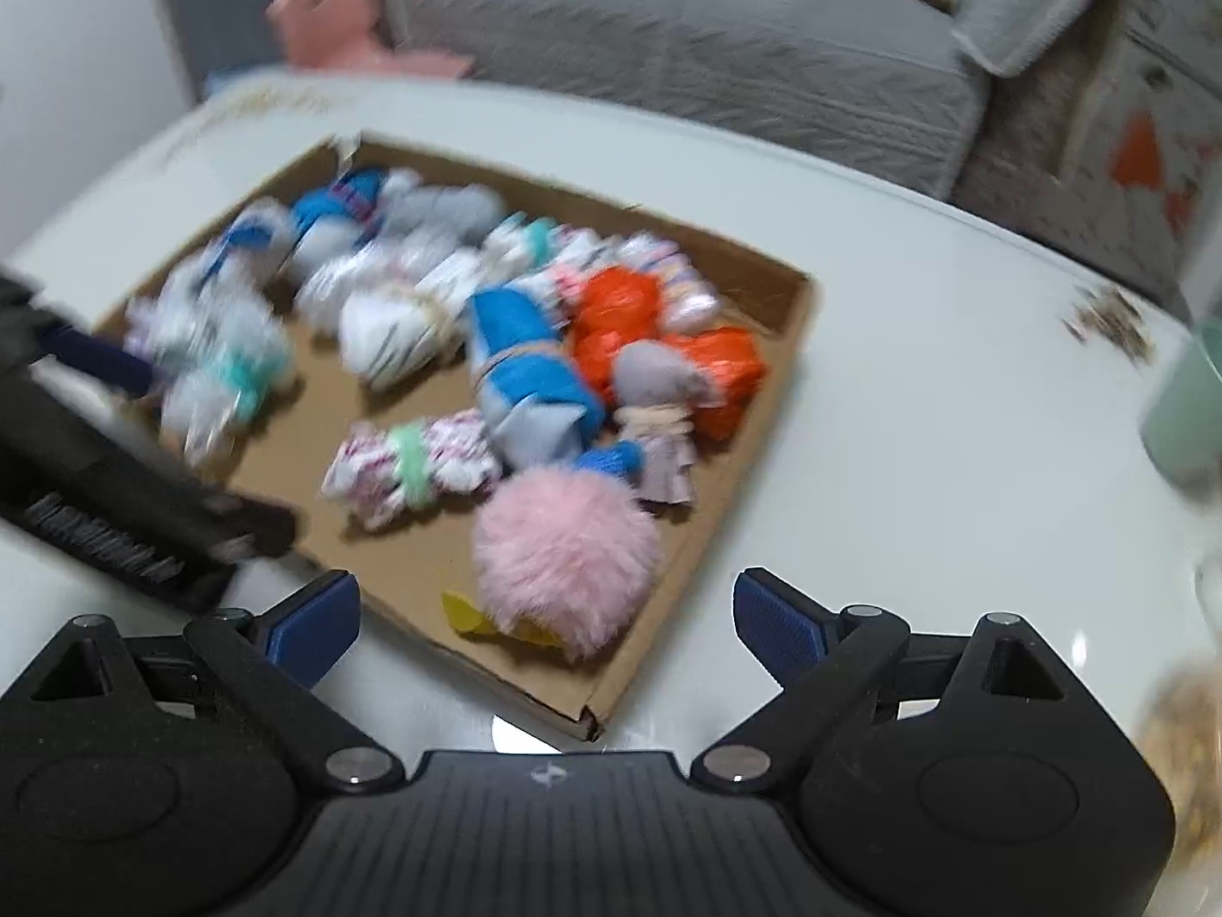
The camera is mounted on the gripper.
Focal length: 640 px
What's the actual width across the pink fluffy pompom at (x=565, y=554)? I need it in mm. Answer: About 59 mm.
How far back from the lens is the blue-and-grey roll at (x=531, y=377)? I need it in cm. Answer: It's 22.3 cm away.
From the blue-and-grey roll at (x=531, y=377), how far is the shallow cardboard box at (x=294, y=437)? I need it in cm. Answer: Roughly 11.3 cm in a straight line.
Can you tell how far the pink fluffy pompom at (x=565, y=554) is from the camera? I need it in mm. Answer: 187 mm.
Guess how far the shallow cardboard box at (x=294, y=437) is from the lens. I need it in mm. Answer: Depth: 262 mm.
